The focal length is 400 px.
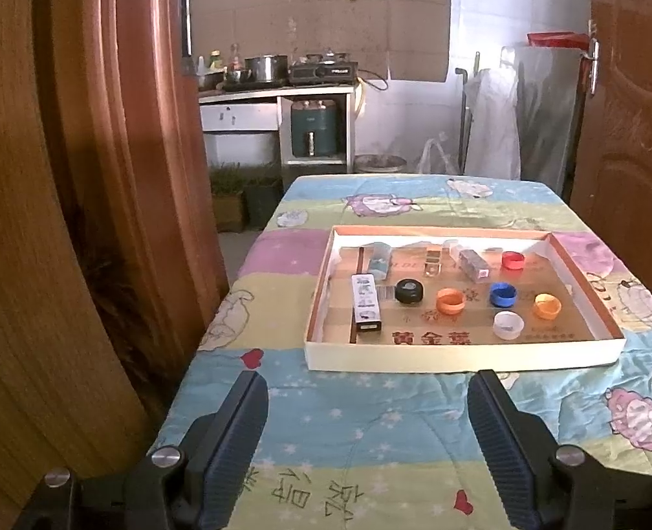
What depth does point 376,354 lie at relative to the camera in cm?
32.2

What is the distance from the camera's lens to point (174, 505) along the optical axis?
63 millimetres

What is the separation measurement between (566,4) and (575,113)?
4.121 ft

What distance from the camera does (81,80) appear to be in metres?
0.232

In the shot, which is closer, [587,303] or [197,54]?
[587,303]

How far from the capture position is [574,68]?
3.558 feet

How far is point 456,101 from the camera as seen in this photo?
207.4 centimetres

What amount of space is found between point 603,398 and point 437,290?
0.700ft

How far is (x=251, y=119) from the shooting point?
5.870 feet

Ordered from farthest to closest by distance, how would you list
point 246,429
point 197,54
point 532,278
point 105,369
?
point 197,54 → point 532,278 → point 105,369 → point 246,429

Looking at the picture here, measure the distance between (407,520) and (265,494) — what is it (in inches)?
3.81

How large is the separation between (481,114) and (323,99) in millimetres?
765

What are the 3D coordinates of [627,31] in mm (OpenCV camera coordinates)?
(767, -631, 679)

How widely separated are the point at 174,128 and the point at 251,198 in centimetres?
182.4

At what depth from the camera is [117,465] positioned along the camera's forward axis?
9.77 inches

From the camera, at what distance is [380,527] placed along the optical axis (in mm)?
212

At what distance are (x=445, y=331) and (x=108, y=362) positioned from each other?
0.302 m

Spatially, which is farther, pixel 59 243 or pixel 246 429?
pixel 59 243

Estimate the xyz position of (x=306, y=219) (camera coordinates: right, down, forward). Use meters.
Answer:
(-0.032, -0.072, 0.627)

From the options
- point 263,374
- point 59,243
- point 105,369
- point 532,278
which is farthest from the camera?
point 532,278

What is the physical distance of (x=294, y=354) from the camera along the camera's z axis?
361mm

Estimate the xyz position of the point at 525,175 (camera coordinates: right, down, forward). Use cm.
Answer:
(92.8, -43.1, 166.6)

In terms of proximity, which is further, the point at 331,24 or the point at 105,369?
the point at 331,24
